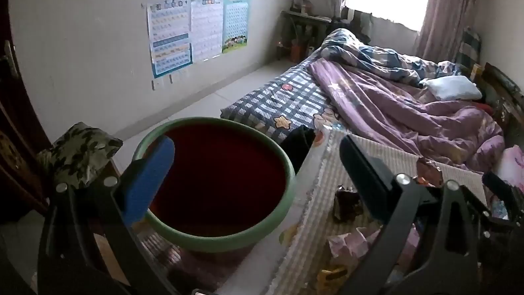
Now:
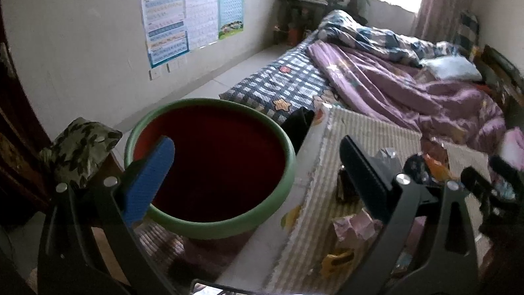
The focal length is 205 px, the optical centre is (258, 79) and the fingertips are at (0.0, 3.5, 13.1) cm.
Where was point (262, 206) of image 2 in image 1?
[262, 222]
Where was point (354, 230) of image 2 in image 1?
[348, 248]
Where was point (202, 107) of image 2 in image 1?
[204, 123]
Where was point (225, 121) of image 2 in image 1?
[227, 139]
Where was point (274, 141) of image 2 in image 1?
[274, 160]
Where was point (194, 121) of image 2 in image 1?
[197, 137]
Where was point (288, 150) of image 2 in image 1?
[288, 170]
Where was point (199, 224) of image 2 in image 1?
[199, 238]
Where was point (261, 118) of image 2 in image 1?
[261, 138]
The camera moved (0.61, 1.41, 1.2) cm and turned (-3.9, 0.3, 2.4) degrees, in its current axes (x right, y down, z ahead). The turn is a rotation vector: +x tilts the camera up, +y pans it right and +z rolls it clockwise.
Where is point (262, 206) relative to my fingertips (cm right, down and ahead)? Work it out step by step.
Match in image 1: (262, 222)
Lens distortion: too large to triangulate
Depth by eye ≈ 19.2 cm
Right of the camera ≈ 0.4 cm
Down from the camera ≈ 13.8 cm
Offset = (right, down, depth) − fingertips = (0.4, 13.8, 19.2) − (0.0, 3.5, 13.1) = (0.4, 10.3, 6.1) cm
Would the fingertips close on that exact spot? no
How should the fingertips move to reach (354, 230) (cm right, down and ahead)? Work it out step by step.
Match in image 1: (348, 248)
Lens distortion: too large to triangulate
Depth by eye ≈ 18.3 cm
Right of the camera ≈ 12.1 cm
Down from the camera ≈ 19.0 cm
Offset = (right, down, depth) − fingertips = (12.1, 19.0, 18.3) − (0.0, 3.5, 13.1) = (12.1, 15.5, 5.2) cm
Would the fingertips close on that exact spot? no
